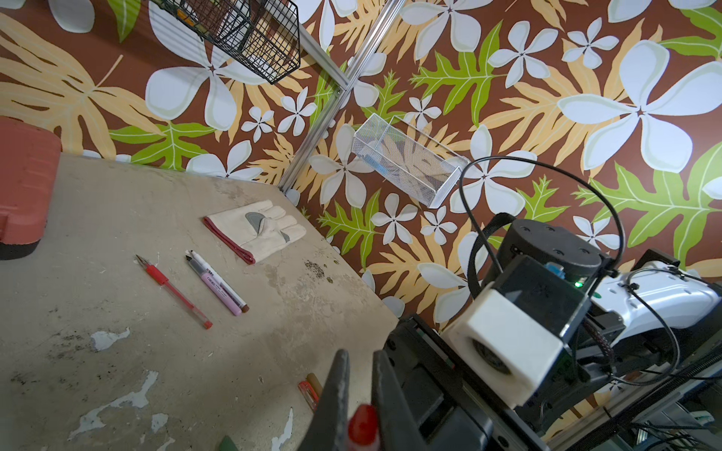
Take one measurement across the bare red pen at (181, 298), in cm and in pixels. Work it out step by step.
True size ~ 13.8 cm
Endpoints: (136, 255), (211, 326)
Size in pixels = sqrt((211 - 136)**2 + (326 - 255)**2) = 103 px
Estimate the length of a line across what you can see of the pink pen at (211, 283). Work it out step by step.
True size ~ 12.1 cm
Endpoints: (187, 255), (239, 314)
Size in pixels = sqrt((239 - 187)**2 + (314 - 255)**2) = 79 px
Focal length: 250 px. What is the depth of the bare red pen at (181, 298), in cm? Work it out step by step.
Distance = focal length * true size / size in pixels = 250 * 13.8 / 103 = 33.5 cm
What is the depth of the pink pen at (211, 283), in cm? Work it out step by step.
Distance = focal length * true size / size in pixels = 250 * 12.1 / 79 = 38.3 cm
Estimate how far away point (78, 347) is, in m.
0.24
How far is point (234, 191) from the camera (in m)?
0.65
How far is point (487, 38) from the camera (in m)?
0.66
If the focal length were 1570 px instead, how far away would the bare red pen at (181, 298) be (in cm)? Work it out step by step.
Distance = focal length * true size / size in pixels = 1570 * 13.8 / 103 = 210.3 cm
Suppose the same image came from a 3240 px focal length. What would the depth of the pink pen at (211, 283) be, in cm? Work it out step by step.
Distance = focal length * true size / size in pixels = 3240 * 12.1 / 79 = 496.3 cm
